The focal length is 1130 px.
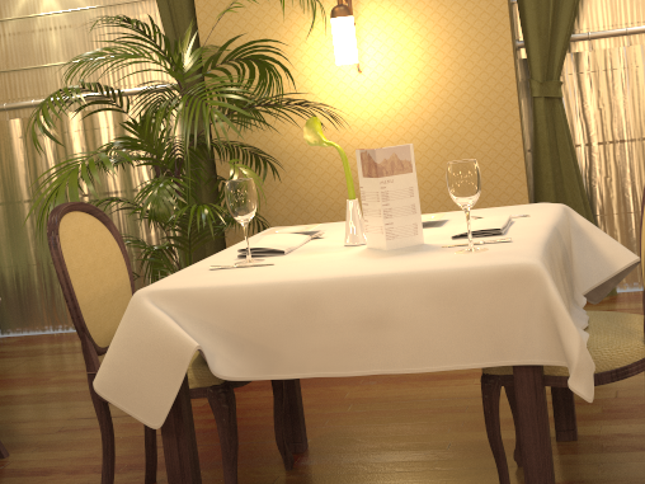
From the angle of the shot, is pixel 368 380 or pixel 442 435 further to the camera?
pixel 368 380

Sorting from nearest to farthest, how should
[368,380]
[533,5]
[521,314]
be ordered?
[521,314]
[368,380]
[533,5]

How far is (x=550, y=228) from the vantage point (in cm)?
311

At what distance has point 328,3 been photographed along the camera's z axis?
5.79 metres

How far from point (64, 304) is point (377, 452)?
338 cm

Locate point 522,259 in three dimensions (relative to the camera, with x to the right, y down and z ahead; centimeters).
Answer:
(47, 4, 260)

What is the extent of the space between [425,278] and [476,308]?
14cm

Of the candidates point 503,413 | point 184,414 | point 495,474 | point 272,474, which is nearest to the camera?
point 184,414

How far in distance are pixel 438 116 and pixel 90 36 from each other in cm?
209

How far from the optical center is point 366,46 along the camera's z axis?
18.9 ft

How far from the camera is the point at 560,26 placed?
554 centimetres

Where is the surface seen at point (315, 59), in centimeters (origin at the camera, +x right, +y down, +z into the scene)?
(-4, -96, 586)

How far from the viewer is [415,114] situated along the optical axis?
18.9ft

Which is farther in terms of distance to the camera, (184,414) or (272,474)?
(272,474)

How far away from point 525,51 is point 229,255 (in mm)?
3015

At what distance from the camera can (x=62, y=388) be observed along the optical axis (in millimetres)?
5246

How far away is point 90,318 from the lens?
3.36m

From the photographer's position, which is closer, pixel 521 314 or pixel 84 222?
pixel 521 314

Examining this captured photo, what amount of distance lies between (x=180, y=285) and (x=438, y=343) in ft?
2.19

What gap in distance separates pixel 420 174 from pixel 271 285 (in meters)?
3.15

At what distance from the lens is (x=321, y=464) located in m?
3.70

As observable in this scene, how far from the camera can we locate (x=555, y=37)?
5560mm

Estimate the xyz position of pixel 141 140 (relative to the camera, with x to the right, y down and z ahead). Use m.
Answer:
(-0.85, -0.48, 5.31)
